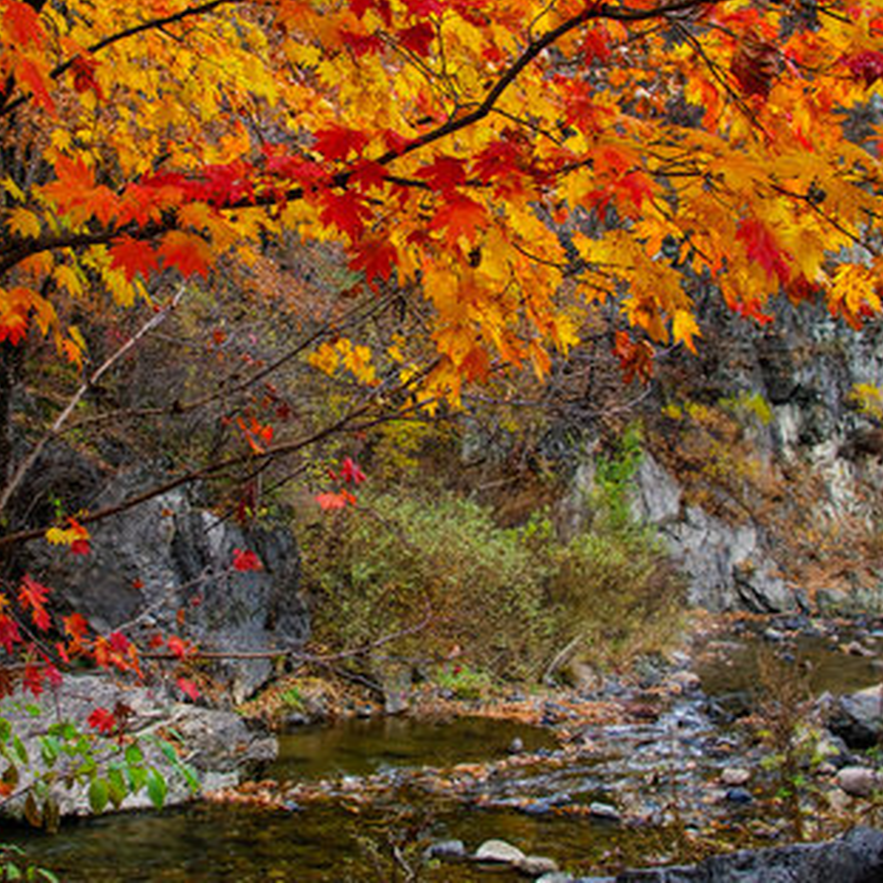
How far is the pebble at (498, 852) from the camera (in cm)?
512.1
